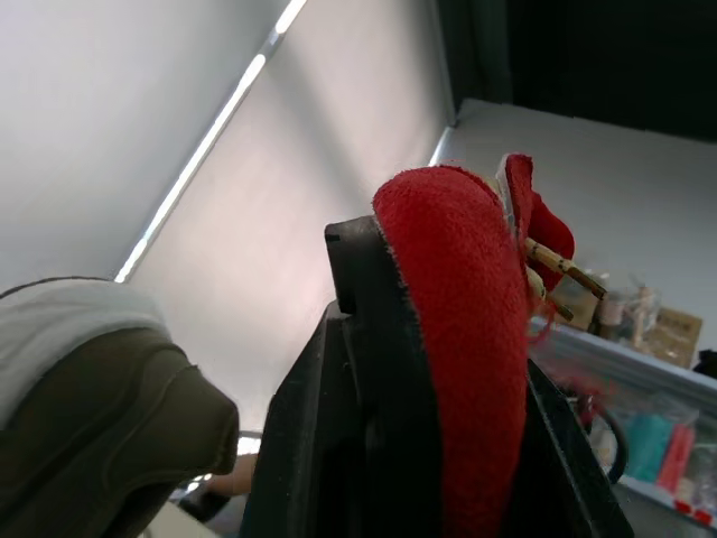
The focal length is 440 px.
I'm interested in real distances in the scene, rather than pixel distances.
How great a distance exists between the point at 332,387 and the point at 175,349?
0.173 metres

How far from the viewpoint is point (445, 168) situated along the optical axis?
76 millimetres

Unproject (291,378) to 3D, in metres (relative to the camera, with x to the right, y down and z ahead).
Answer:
(-0.011, 0.017, 0.068)

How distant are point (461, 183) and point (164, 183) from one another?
1206mm

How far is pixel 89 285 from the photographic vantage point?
0.208m

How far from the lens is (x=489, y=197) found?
71 mm

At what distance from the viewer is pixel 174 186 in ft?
3.819

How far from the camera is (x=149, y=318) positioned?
0.742 ft

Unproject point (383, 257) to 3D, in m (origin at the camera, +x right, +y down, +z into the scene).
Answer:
(0.003, -0.001, 0.068)

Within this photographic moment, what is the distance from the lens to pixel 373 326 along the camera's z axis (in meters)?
0.064

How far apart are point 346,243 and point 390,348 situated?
2.0cm

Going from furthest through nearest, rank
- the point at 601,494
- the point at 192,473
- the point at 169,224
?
the point at 169,224 → the point at 192,473 → the point at 601,494

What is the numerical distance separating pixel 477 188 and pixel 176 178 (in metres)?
1.225

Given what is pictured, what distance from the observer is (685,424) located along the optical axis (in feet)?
3.651

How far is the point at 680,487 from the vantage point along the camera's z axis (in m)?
1.027

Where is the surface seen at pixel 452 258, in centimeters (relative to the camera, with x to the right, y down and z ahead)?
(1.2, -0.1, 6.1)

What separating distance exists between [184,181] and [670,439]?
1.419 meters

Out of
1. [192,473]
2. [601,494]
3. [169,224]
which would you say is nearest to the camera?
[601,494]

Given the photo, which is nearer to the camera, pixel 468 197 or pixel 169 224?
pixel 468 197

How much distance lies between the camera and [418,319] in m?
0.061

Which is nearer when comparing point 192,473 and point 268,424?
point 268,424

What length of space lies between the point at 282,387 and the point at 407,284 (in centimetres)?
2.5

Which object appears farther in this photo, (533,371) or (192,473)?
(192,473)
